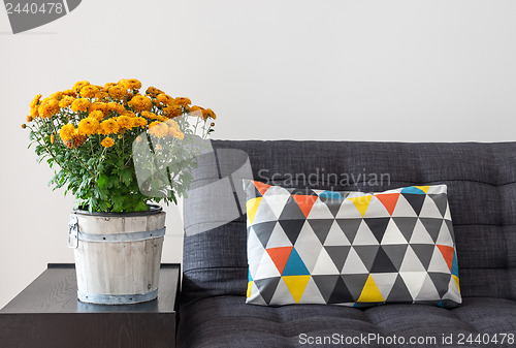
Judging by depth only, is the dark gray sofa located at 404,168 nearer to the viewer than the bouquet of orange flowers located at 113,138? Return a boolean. false
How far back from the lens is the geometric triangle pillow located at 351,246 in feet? 7 ft
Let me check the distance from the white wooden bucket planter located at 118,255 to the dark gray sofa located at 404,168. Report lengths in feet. 3 ft
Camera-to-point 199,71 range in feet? 8 ft
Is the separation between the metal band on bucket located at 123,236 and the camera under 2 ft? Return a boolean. false
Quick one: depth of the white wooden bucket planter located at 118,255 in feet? 6 ft
